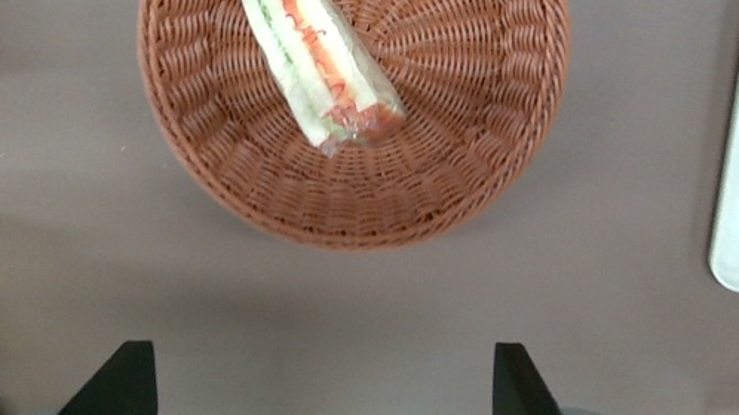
With pixel columns counted from the left edge, is the centre column minus the round brown wicker basket at (487, 101)'s column negative or positive? negative
If this image were displayed normally, would the part of the round brown wicker basket at (487, 101) show up on the left or right half? right
